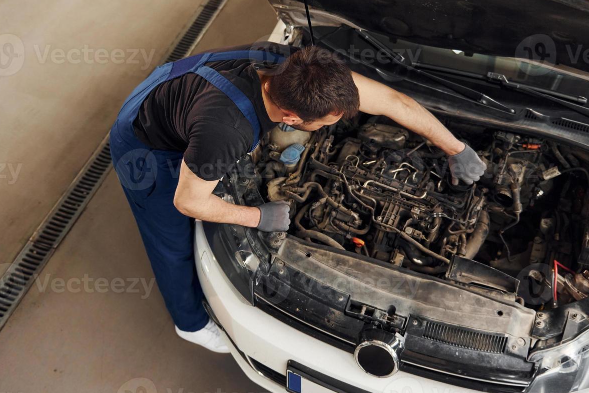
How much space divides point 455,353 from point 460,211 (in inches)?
25.6

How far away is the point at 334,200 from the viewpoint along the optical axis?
2561 millimetres

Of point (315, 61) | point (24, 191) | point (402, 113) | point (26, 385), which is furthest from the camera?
point (24, 191)

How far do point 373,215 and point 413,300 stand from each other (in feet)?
1.44

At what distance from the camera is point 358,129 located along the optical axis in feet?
9.16

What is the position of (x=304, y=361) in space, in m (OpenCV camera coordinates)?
(0.04, 0.59, 2.20)

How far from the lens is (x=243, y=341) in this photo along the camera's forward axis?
2.35 m

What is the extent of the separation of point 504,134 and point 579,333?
2.86 feet

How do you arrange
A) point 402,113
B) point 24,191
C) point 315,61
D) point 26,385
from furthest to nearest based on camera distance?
point 24,191 > point 26,385 > point 402,113 > point 315,61

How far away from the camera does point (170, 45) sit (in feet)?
13.8

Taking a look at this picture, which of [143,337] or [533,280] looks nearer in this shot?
[533,280]

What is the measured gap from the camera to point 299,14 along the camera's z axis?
2.77 meters

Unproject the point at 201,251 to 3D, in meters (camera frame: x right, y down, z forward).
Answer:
(-0.37, 0.22, 2.49)

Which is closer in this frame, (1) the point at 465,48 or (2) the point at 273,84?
(2) the point at 273,84

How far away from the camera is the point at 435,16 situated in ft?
7.72

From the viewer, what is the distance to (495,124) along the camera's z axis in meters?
2.48

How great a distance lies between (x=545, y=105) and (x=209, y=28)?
259 centimetres

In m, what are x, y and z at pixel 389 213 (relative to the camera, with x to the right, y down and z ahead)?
(0.38, 0.07, 2.49)

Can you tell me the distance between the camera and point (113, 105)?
392 centimetres

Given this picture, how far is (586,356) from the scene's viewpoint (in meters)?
2.04

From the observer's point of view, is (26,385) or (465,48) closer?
(465,48)

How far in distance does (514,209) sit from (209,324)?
149 centimetres

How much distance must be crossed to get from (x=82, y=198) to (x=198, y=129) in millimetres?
1725
